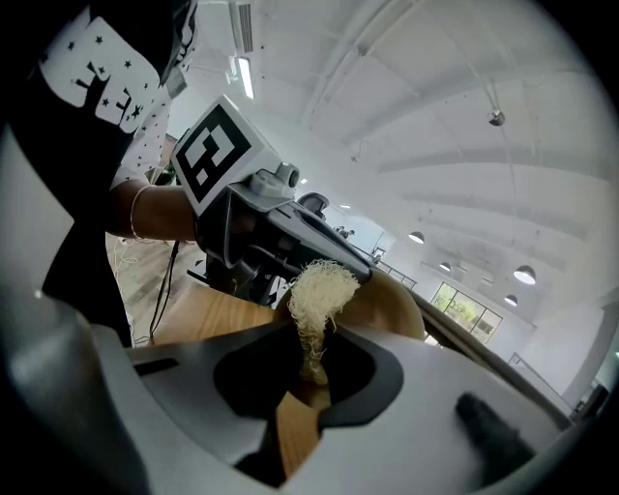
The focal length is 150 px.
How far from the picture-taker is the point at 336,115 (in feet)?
9.12

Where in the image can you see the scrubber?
[318,291]

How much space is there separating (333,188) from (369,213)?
1.75 m

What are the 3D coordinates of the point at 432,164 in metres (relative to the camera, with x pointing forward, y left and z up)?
(2.653, -2.896, 1.988)

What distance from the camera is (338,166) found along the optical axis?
434.9 centimetres

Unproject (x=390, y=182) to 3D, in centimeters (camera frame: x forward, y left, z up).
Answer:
(454.9, -271.9, 228.3)

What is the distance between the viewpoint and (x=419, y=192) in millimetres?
4086

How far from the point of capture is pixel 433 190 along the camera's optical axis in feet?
11.64

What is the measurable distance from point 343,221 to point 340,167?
234.1 centimetres

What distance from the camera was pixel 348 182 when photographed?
4663 mm

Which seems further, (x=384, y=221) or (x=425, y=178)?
(x=384, y=221)

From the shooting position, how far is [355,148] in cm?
373.4

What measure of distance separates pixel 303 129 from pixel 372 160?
240.7cm

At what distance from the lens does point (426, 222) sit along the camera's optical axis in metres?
5.02

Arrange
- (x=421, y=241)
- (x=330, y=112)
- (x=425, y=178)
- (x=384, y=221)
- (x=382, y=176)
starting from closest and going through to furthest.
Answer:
(x=330, y=112) < (x=425, y=178) < (x=421, y=241) < (x=382, y=176) < (x=384, y=221)

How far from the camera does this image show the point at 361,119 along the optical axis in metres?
2.59

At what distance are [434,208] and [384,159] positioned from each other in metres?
2.39

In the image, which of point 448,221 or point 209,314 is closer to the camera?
point 209,314
